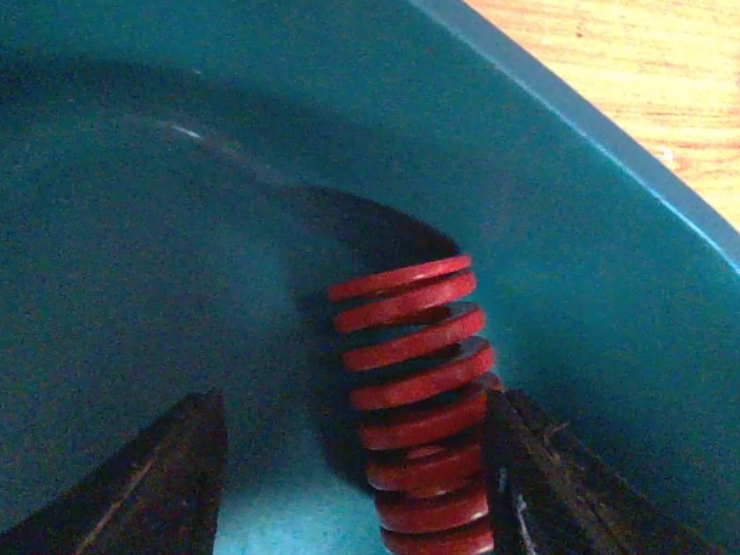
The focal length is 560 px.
How much up or down, in gripper terms, separates the jaws' aim from the red spring at (422, 394)? [centimetres]
up by 0.3 cm
How far to the side of the end effector does the teal bin at (185, 106) lie? [centimetres]
left by 3.4 cm
Would the hand remain short of the teal bin at (185, 106) following a 2 cm forward move along its axis?
yes
need to line the fingers up with the red spring at (422, 394), which way, left or right?
right
distance camera the red spring at (422, 394)
[centimetres]
approx. 9.6 cm
